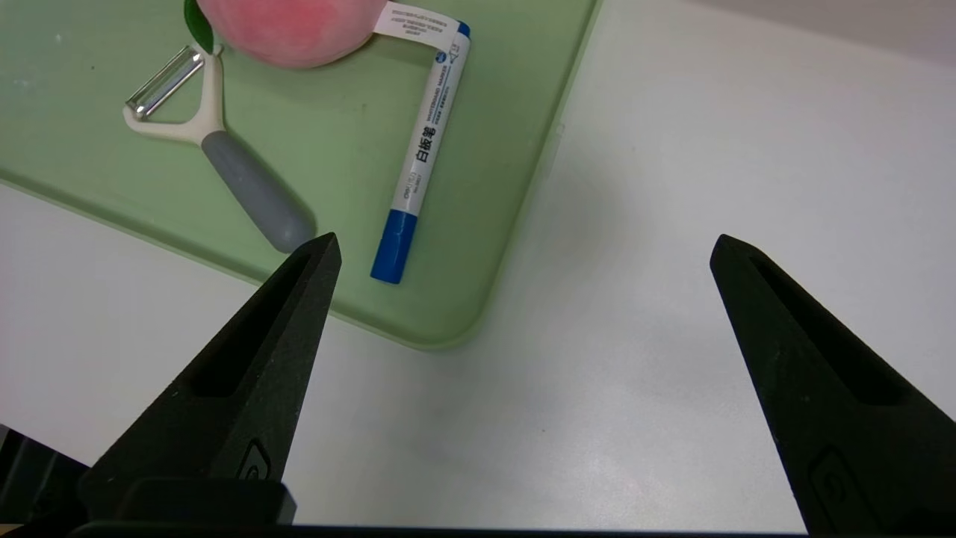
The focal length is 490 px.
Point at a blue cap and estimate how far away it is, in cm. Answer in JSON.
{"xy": [399, 225], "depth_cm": 25.7}
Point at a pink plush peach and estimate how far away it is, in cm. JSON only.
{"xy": [290, 32], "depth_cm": 22.8}
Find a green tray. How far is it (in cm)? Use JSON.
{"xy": [323, 118], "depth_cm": 28.1}
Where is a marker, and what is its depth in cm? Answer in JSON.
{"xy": [449, 62], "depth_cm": 25.6}
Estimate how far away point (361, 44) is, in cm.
26.1
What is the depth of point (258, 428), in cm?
7.6
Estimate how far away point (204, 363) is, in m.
0.078
